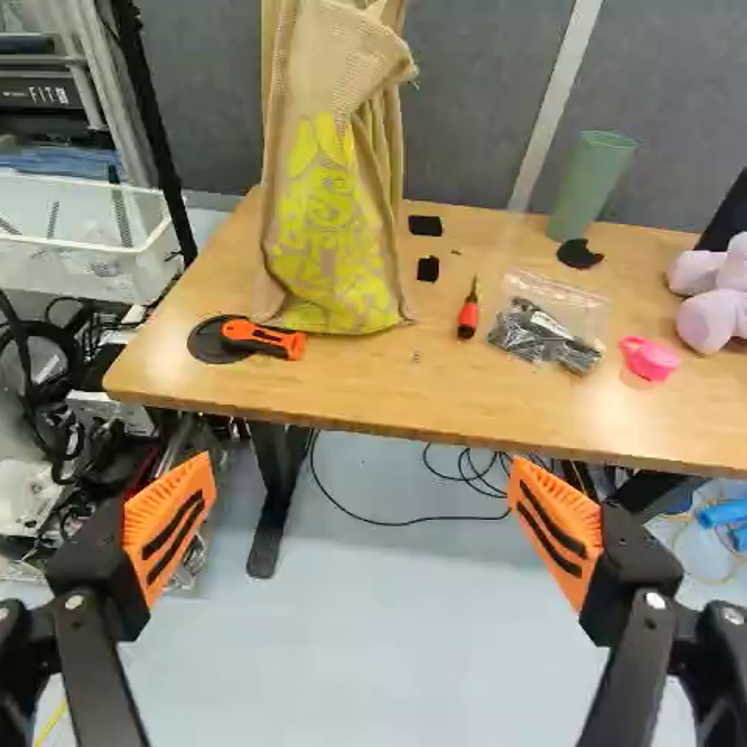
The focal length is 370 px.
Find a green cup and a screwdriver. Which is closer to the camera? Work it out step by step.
Green cup: pixel (603, 154), depth ≈ 59.2 cm
Screwdriver: pixel (467, 315), depth ≈ 49.0 cm
Depths: 49.0 < 59.2
Answer: screwdriver
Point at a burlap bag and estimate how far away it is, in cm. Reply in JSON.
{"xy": [336, 58], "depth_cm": 25.2}
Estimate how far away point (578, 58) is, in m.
0.662
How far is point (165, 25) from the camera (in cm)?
70.3
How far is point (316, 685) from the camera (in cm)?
75.8
